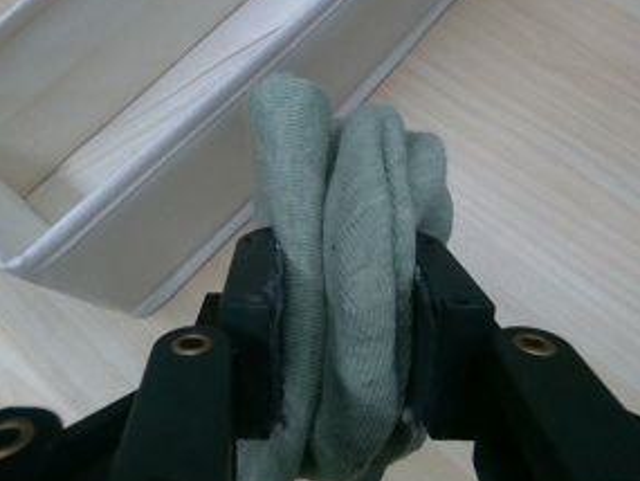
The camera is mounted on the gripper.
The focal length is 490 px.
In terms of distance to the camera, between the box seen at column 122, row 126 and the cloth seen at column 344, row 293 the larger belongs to the box.
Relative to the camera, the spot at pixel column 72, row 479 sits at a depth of 0.06 meters.
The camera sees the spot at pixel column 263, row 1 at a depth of 0.32 meters.
